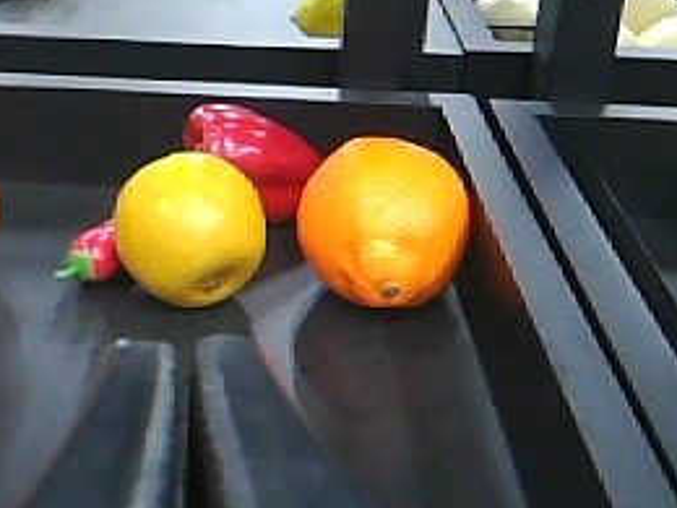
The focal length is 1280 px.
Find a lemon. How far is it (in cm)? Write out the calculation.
Pixel: (191, 233)
Edges: (190, 152), (190, 306)
Apparent size = 306 - 152 = 154 px
Physical size: about 8.3 cm
Distance from the camera = focal length * physical size / apparent size = 1280 * 8.3 / 154 = 69.0 cm
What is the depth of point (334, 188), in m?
0.703
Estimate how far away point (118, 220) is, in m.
0.704
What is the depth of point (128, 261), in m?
0.698
